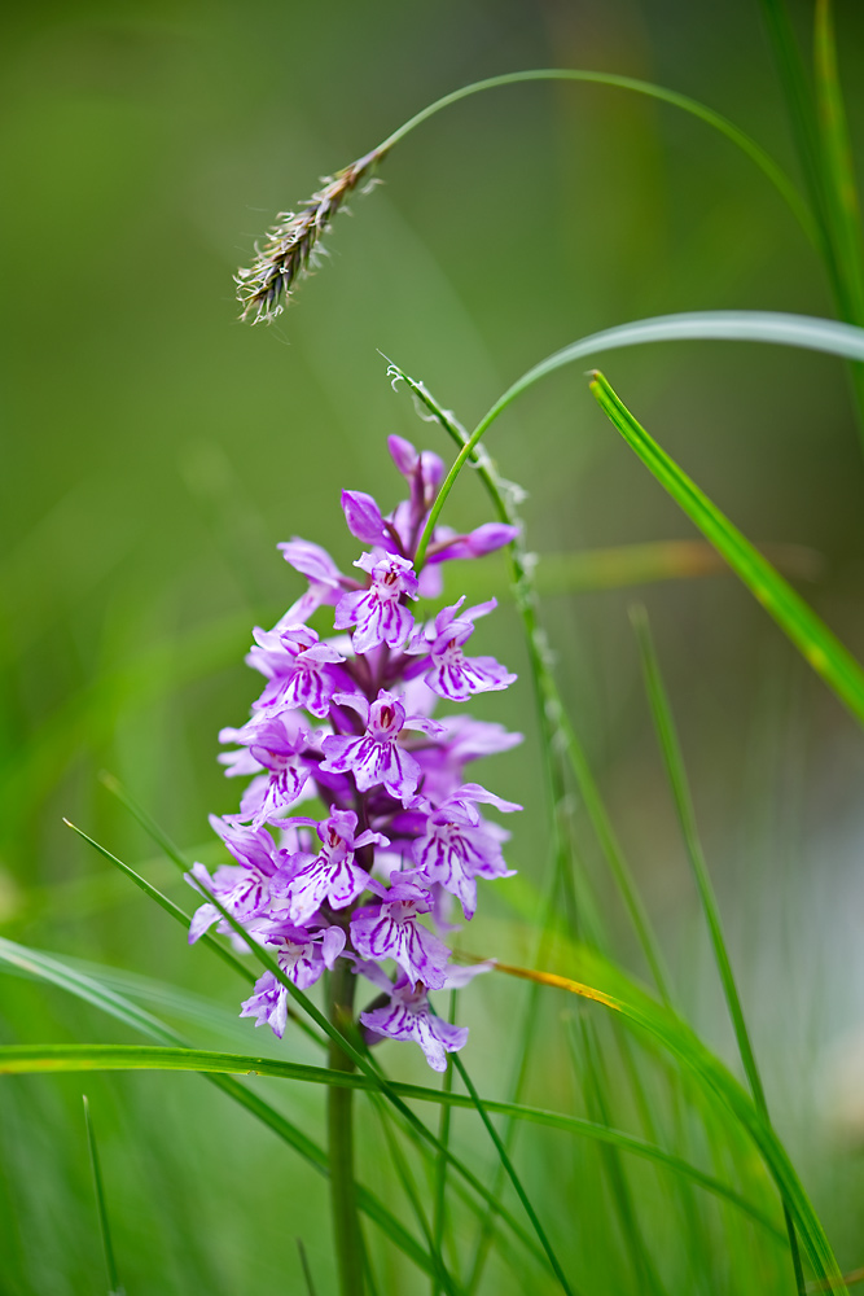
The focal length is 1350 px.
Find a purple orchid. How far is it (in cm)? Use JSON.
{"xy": [364, 774], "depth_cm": 14.4}
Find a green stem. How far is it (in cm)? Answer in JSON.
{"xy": [647, 91], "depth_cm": 16.6}
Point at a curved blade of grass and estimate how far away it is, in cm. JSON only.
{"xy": [545, 684], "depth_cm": 16.8}
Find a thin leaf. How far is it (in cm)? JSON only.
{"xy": [358, 1062], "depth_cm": 13.8}
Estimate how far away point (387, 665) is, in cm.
15.8
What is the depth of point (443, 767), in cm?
16.7
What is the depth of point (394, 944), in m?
0.145
